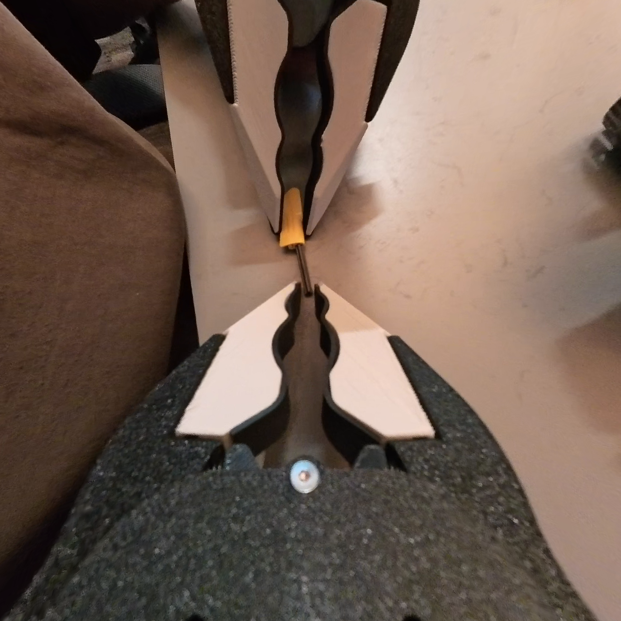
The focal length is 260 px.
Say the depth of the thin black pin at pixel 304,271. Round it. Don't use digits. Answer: fifteen centimetres
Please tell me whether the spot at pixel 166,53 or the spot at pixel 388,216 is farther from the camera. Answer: the spot at pixel 166,53
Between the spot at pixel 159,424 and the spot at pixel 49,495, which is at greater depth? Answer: the spot at pixel 49,495
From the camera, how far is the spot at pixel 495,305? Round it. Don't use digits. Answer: fourteen centimetres
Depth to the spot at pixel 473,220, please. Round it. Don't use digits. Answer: fifteen centimetres
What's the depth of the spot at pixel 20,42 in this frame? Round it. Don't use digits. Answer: eleven centimetres
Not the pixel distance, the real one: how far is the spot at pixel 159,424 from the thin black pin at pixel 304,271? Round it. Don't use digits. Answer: eleven centimetres
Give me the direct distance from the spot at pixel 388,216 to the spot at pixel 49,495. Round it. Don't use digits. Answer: twenty-one centimetres
